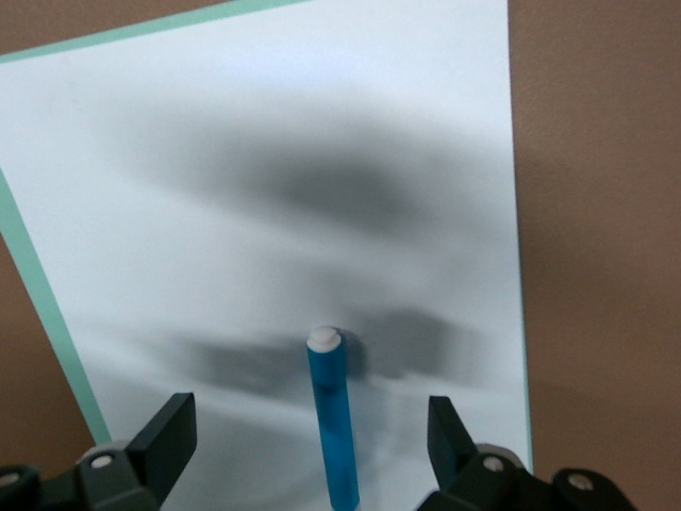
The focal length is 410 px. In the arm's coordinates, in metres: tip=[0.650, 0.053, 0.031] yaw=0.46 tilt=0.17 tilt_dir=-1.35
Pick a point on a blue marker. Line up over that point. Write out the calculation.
Blue marker: pixel (325, 346)
Where the gripper would land: (319, 381)
Gap right in the picture ≈ 0.003 m
Gap up in the picture ≈ 0.015 m
Picture right, in the arm's axes = (cos(yaw), sin(yaw)) = (cos(0.46), sin(0.46)) = (0.896, 0.444)
Picture up, in the arm's axes = (-sin(yaw), cos(yaw)) = (-0.444, 0.896)
Move = gap right × picture right + gap up × picture up = 0.003 × (0.896, 0.444) + 0.015 × (-0.444, 0.896) = (-0.004, 0.015) m
Target = tip + move = (0.650, 0.053) + (-0.004, 0.015) = (0.646, 0.068) m
Distance to move = √((-0.004)² + 0.015²) = 0.016 m
Lined up before the move (within 0.02 m)? 0.016 < 0.02, so yes
